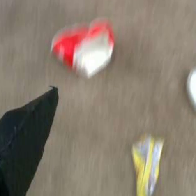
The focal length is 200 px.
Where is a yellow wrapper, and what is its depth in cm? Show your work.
Location: (147, 166)
Opposite edges: (134, 169), (159, 172)
Size in the image = sqrt((159 - 134)^2 + (172 - 169)^2) = 25 px
Physical size: about 5.2 cm
Depth = focal length * physical size / size in the image = 200 * 5.2 / 25 = 41.6 cm
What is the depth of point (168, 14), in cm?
65.3
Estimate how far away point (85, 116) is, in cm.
43.9
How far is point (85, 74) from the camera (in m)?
0.49
